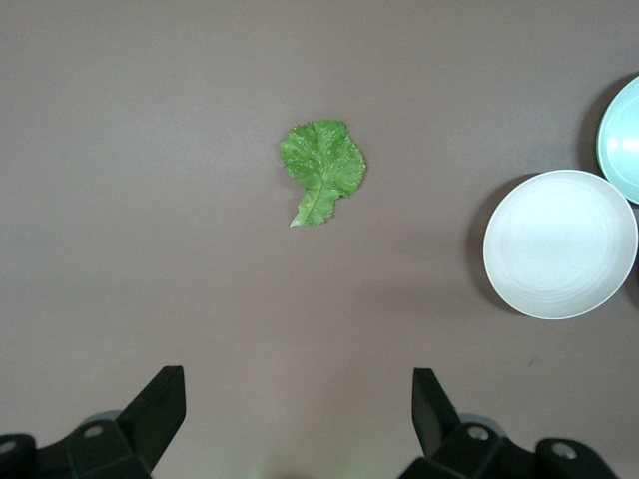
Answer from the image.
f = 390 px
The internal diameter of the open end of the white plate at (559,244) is 21.0 cm.
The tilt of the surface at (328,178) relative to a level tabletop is 6 degrees.
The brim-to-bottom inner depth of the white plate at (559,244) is 2.1 cm.
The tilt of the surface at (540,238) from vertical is 88 degrees.
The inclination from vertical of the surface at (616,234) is 63 degrees.
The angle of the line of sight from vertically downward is 8 degrees.
